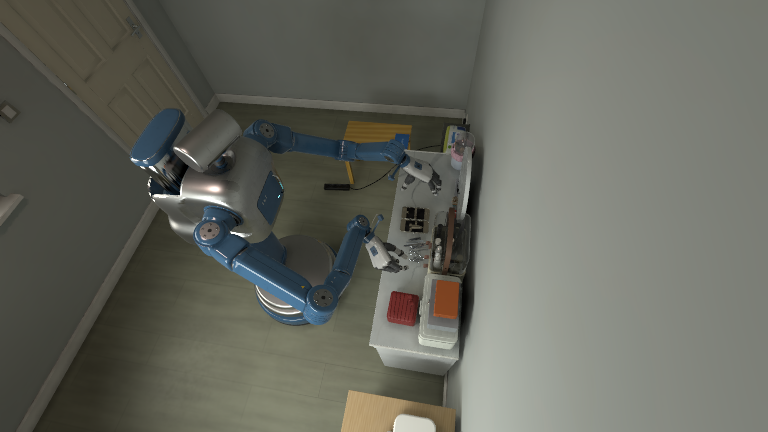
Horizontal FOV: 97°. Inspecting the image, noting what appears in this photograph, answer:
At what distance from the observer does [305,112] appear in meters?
3.409

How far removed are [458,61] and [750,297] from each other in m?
2.865

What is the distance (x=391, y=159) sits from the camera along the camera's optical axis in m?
1.473

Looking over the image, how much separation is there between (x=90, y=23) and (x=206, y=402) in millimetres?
2551

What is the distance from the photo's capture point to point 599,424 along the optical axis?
0.376m

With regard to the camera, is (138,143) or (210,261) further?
(210,261)

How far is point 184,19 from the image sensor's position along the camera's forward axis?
111.23 inches

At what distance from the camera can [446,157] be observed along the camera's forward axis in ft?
6.762

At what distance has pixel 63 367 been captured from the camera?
7.474 ft

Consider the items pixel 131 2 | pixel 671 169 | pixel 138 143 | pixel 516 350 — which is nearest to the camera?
pixel 671 169

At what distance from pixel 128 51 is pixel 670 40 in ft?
10.602

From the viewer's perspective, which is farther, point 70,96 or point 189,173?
point 70,96

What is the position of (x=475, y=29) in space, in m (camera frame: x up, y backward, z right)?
(1.366, -2.507, 0.670)

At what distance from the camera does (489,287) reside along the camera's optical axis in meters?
1.085

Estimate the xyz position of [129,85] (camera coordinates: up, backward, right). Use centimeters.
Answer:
(97.1, -254.7, -189.4)

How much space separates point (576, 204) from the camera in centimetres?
50.0

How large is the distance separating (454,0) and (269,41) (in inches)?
60.48

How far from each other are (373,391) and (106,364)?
1817mm

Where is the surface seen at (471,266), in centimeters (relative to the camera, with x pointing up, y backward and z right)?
(-23.1, -156.4, 40.0)

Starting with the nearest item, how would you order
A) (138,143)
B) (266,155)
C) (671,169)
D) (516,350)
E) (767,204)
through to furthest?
(767,204) → (671,169) → (516,350) → (138,143) → (266,155)

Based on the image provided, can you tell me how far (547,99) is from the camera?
696mm

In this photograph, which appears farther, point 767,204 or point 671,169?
point 671,169

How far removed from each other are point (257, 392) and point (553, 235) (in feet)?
7.234
